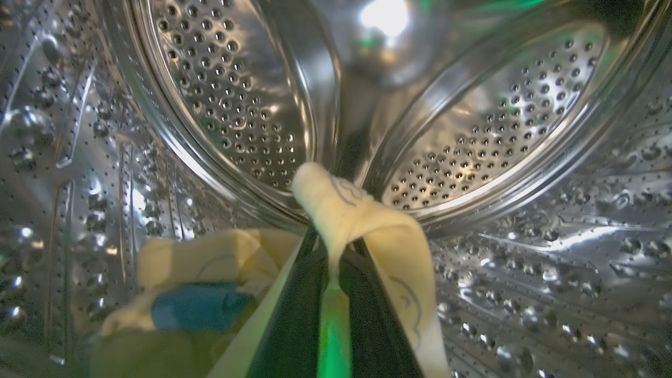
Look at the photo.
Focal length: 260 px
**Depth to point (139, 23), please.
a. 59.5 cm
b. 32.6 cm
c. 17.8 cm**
c

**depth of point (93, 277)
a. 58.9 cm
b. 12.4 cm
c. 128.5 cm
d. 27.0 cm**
b

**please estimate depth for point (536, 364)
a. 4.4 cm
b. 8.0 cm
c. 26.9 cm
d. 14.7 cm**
d

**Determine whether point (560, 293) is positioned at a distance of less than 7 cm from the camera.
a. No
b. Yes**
a

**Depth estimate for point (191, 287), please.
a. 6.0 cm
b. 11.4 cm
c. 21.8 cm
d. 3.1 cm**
b

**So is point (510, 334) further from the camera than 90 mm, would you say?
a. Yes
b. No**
a

